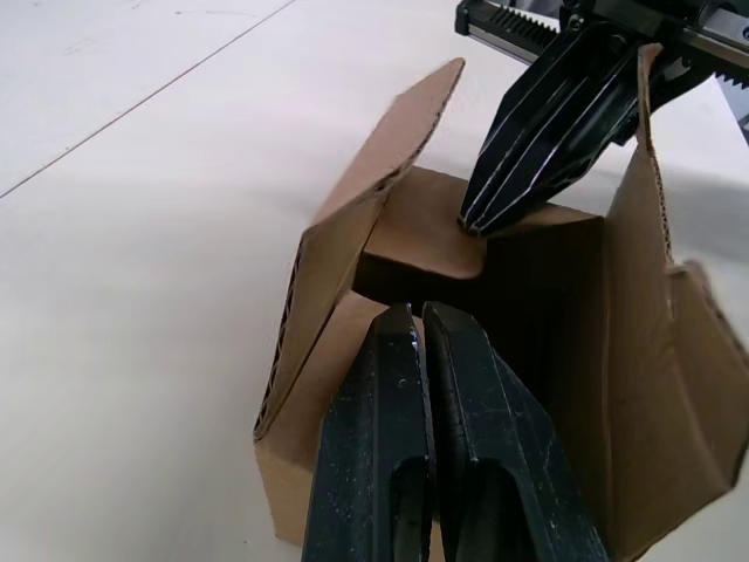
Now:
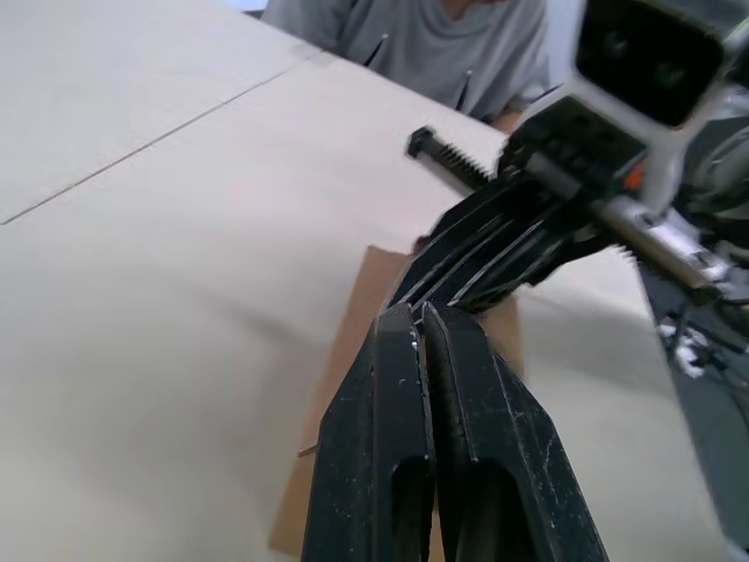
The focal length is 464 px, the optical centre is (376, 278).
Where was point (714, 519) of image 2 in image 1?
out of view
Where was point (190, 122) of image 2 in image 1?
[197, 62]
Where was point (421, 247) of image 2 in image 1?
moved
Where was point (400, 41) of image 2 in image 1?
out of view
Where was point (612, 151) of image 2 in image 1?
out of view
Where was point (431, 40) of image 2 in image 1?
out of view
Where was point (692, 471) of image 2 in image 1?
out of view
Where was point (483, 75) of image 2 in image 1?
out of view
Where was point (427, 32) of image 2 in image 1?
out of view
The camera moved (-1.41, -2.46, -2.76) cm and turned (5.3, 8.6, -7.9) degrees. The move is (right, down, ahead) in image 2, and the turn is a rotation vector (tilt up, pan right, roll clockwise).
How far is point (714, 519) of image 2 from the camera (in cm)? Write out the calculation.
Match in image 1: out of view, so can't triangulate
Depth: about 24.1 cm
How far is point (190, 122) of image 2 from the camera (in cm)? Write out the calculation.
Match in image 1: (197, 62)
Lens distortion: small
Corrected for the turn = (197, 62) rotated by (-5.3, -8.6, 7.9) degrees = (152, 72)
Disparity in y = 72 - 122 = -50 px
Pixels from centre = 72 - 278 = -206 px
Depth = (focal length * move down - pixels from centre * move ahead) / disparity = (464 * (-2.46) - (-206) * (-2.76)) / (-50) = (-1141.44 - 568.56) / (-50) = -1710 / (-50) = 34.2 cm
